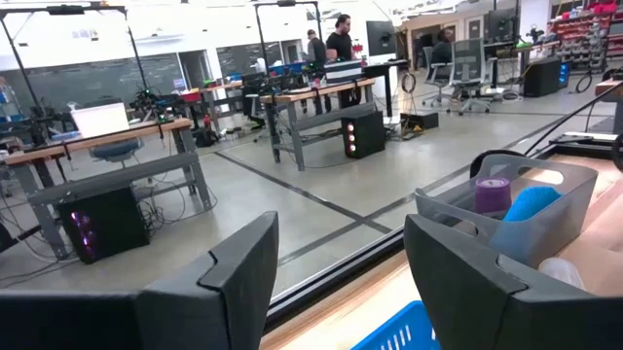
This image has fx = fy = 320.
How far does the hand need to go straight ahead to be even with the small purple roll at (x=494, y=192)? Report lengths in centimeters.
30.4
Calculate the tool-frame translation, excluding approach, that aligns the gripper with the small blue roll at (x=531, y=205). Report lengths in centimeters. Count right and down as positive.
(23.4, 9.4)
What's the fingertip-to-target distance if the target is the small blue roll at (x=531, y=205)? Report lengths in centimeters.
33.7
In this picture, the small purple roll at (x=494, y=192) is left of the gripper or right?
right
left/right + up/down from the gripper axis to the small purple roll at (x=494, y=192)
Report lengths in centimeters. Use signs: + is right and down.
(23.8, 11.2)
